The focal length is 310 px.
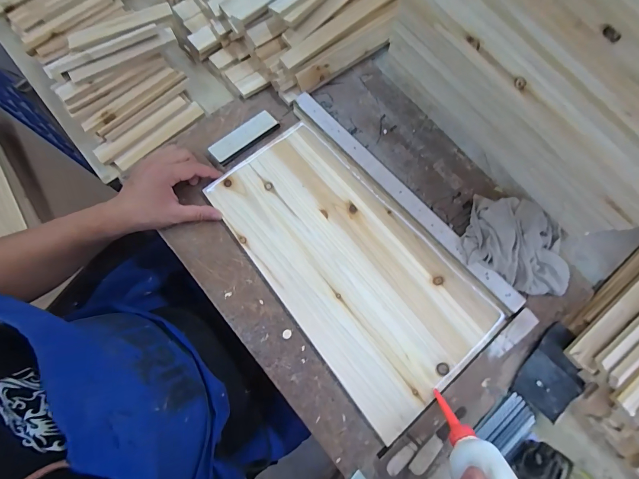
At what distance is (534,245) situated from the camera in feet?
1.45

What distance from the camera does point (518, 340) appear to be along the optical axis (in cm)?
42.8

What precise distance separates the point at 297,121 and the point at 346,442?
47.2 cm

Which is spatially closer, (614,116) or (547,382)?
(614,116)

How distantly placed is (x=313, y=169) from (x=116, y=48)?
326mm

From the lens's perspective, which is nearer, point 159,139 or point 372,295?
point 372,295

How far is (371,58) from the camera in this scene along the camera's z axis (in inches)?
21.81

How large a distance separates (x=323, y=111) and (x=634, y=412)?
0.56m

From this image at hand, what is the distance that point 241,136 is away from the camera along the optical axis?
1.586 ft

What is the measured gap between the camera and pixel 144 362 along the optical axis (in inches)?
15.03

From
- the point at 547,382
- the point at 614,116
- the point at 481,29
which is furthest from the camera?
the point at 547,382

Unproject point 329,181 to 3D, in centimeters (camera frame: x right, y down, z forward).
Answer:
(1.6, -8.9, 48.1)

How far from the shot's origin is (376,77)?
0.55m

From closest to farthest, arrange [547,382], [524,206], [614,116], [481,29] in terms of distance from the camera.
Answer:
[614,116] → [481,29] → [547,382] → [524,206]

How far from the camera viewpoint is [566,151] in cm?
40.1

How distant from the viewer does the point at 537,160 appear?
44.9cm

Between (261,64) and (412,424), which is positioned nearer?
(412,424)

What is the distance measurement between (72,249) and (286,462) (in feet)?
3.23

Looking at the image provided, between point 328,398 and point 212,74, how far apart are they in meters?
0.55

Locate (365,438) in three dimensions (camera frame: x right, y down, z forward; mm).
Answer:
(59, 258, 406)

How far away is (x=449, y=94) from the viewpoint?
50.2 cm

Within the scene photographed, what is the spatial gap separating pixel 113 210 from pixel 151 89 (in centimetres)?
20.1

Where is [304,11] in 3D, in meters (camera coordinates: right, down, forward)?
(-0.023, -0.356, 0.489)
